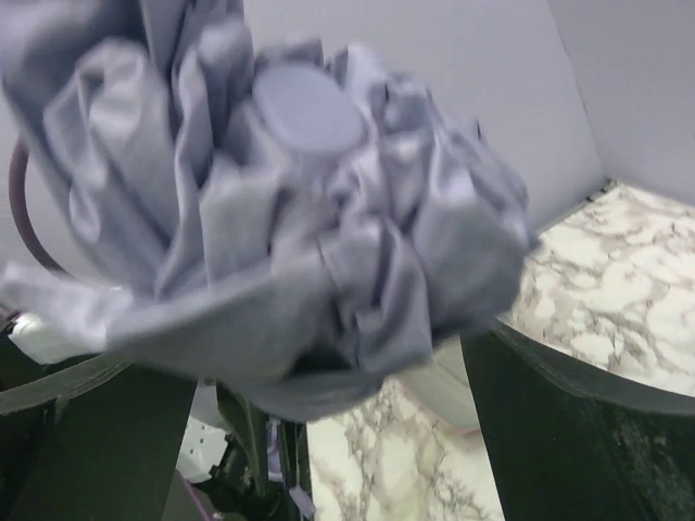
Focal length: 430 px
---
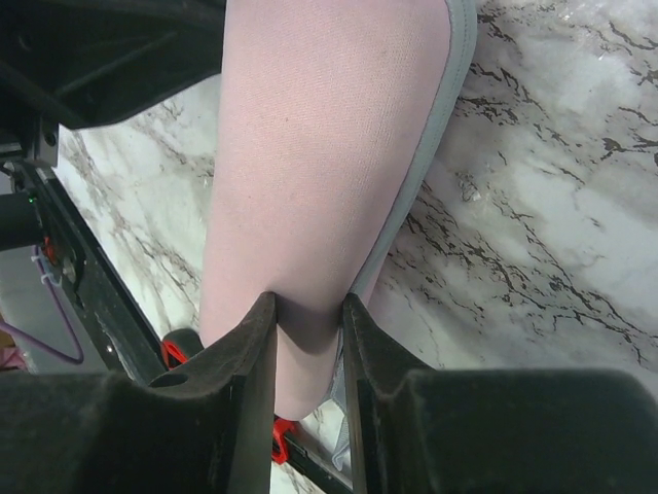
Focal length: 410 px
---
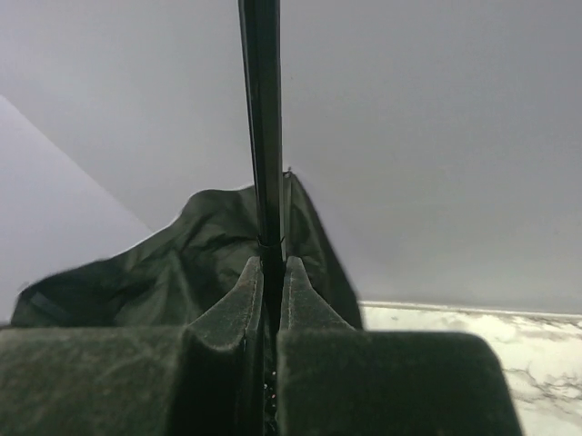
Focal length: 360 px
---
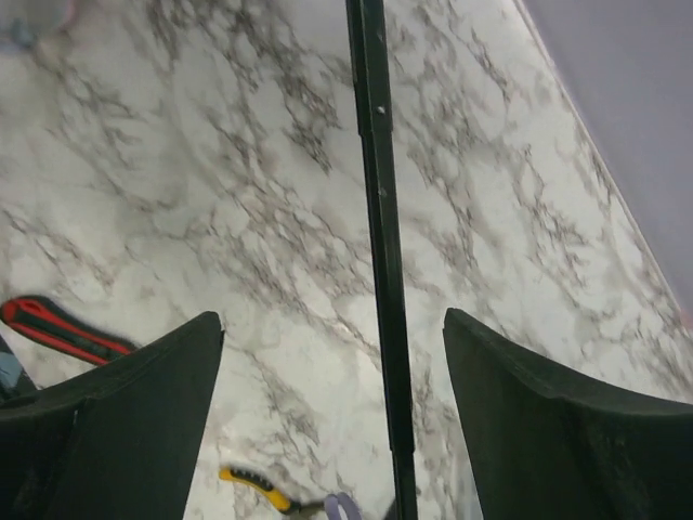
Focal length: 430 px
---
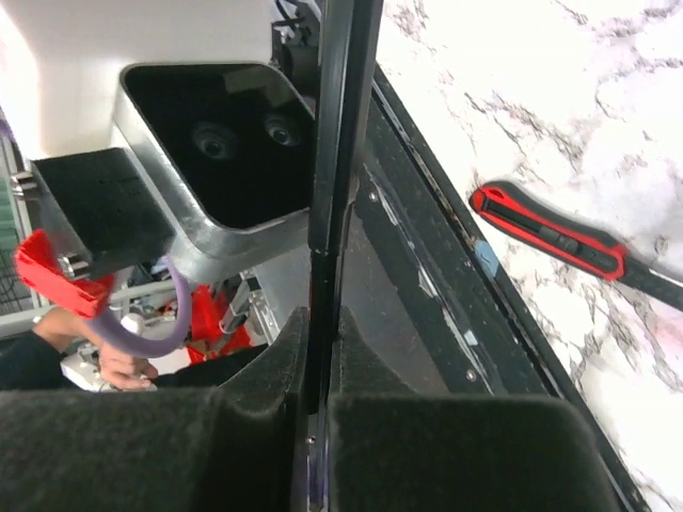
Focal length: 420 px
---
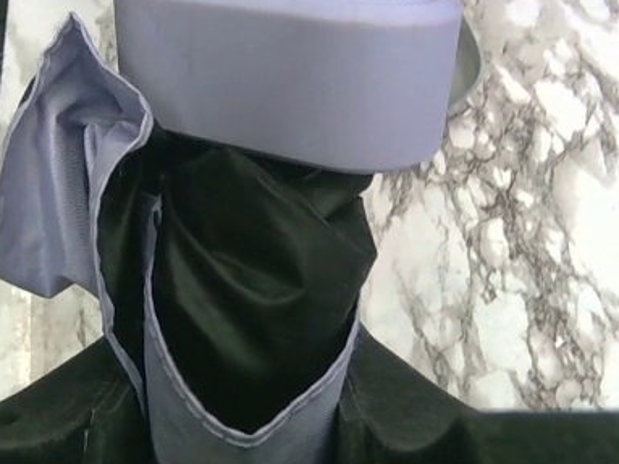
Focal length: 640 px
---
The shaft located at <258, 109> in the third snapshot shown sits 8.3 cm from the camera.
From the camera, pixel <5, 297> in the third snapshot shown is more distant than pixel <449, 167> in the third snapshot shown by 21.7 cm.
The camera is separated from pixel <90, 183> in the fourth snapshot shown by 44.5 cm.
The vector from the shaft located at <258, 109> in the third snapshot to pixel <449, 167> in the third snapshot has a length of 41.0 cm.
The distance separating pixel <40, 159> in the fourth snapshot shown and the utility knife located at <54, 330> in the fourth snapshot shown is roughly 17.8 cm.
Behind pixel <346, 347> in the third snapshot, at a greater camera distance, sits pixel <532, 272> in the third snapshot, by 47.2 cm.
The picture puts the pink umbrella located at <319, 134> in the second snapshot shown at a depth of 11.0 cm.
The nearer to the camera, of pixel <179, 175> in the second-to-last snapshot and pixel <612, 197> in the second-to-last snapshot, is pixel <179, 175> in the second-to-last snapshot.
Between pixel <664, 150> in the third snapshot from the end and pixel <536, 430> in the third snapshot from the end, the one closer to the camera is pixel <536, 430> in the third snapshot from the end.
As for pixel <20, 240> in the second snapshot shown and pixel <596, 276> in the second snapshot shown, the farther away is pixel <20, 240> in the second snapshot shown.
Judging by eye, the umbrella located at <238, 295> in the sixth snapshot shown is 8.3 cm from the camera.
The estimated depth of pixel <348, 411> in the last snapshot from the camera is 8.4 cm.
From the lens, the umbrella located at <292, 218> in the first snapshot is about 6.1 cm away.
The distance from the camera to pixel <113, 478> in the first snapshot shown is 9.1 cm.
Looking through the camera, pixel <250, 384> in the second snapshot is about 8.0 cm away.
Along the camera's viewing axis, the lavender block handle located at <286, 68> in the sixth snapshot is 8.4 cm out.
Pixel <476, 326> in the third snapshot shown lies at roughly 58.0 cm from the camera.
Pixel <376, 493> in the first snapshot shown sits 57.9 cm from the camera.
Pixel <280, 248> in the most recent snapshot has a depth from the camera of 8.4 cm.
